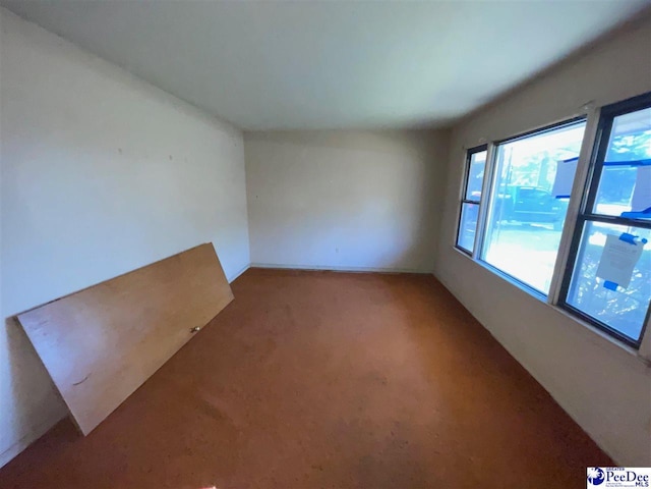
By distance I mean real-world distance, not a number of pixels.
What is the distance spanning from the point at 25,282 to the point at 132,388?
1.03 meters

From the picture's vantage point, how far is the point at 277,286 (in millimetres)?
4137

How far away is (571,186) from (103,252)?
3515mm

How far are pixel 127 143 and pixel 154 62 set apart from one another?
67 cm

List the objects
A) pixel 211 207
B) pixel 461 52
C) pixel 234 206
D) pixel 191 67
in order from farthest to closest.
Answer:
1. pixel 234 206
2. pixel 211 207
3. pixel 191 67
4. pixel 461 52

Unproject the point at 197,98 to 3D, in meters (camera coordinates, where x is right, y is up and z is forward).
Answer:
(-1.35, 1.55, 2.78)

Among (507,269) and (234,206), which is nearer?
(507,269)

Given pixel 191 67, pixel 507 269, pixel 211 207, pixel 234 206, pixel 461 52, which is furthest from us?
pixel 234 206

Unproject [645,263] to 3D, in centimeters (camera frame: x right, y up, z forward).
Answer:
(179, -11, 147)

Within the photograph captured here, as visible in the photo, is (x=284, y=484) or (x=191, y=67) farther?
(x=191, y=67)

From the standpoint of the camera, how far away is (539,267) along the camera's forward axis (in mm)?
2324

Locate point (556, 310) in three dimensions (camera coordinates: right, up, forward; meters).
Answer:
(1.70, -0.48, 1.93)

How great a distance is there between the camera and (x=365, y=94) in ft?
8.42

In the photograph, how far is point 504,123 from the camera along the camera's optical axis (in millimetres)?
2701

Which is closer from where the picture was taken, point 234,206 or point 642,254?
point 642,254

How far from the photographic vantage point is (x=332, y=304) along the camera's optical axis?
3.55 m

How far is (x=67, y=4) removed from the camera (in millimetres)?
1324

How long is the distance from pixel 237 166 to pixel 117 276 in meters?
2.79

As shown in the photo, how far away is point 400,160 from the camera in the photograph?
14.5ft

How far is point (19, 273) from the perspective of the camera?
1491mm

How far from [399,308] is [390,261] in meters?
1.52

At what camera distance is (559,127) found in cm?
205

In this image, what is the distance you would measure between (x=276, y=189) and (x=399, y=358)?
11.3 feet
